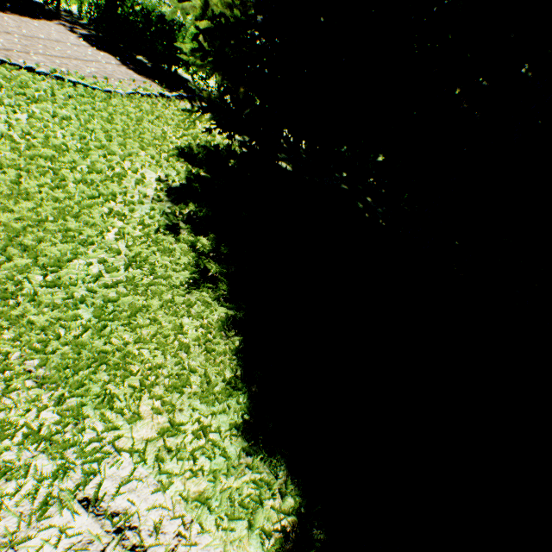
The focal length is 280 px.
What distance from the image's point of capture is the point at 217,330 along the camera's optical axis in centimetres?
302

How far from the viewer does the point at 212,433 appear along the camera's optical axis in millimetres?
2361

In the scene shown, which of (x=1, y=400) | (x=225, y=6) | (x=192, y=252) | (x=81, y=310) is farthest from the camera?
(x=225, y=6)

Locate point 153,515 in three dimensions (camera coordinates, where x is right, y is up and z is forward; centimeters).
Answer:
(-83, -164, 189)

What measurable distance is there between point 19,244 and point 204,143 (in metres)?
4.52

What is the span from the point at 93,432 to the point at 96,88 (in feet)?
25.5

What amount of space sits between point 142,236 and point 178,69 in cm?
985

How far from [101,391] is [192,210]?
3015 mm

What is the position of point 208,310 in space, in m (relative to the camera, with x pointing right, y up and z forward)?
(-0.78, -0.39, 3.17)

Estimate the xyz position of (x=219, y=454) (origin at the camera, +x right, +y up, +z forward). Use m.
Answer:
(-0.46, -1.45, 2.25)

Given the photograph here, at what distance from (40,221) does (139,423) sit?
272 cm

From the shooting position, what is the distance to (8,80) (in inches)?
214

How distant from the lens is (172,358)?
267 cm

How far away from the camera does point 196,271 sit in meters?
3.58

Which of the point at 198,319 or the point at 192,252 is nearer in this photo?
the point at 198,319

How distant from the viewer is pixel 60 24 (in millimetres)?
9820

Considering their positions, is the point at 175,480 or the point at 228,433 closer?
the point at 175,480

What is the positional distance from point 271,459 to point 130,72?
36.5ft

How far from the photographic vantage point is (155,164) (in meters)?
5.04

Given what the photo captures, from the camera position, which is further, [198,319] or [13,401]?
[198,319]

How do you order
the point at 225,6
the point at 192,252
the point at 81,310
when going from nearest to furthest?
the point at 81,310 → the point at 192,252 → the point at 225,6

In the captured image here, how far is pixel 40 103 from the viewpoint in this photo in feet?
17.3

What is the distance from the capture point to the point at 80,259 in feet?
10.3
